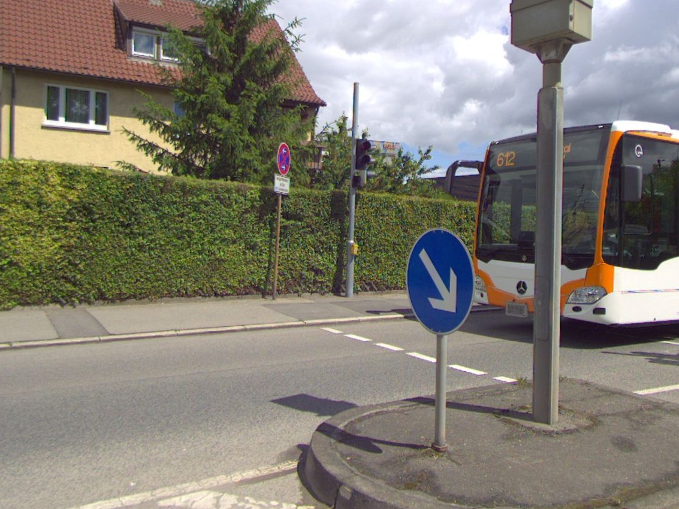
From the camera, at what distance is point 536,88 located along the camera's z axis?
401 centimetres

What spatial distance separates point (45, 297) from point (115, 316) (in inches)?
63.4

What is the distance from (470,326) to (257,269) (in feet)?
13.8

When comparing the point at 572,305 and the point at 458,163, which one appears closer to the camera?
the point at 572,305

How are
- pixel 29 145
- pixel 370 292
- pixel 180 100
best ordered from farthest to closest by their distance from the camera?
1. pixel 29 145
2. pixel 180 100
3. pixel 370 292

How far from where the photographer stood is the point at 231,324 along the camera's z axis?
28.5ft

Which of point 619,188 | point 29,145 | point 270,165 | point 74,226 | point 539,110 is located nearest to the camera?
point 539,110

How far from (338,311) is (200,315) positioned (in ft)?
7.61

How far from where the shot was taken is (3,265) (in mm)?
8940

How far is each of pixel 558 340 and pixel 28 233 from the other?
26.2ft

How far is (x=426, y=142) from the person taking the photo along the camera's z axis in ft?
87.1

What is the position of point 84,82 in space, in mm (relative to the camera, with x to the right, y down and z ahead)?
(-9262, -6032, 21145)

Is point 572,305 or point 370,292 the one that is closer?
point 572,305

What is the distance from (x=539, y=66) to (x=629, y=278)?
5034 mm

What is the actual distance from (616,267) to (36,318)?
26.0ft

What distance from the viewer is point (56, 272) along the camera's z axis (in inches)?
368

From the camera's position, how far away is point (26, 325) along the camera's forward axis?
8.07m

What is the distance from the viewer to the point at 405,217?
13122 millimetres

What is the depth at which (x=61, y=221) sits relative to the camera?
30.5ft

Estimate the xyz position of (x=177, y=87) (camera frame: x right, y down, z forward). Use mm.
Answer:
(-3789, -3762, 13589)

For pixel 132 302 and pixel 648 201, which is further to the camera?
pixel 132 302

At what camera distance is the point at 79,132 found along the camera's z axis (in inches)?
832

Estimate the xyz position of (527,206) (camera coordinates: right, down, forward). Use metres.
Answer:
(1.31, -0.33, 4.11)
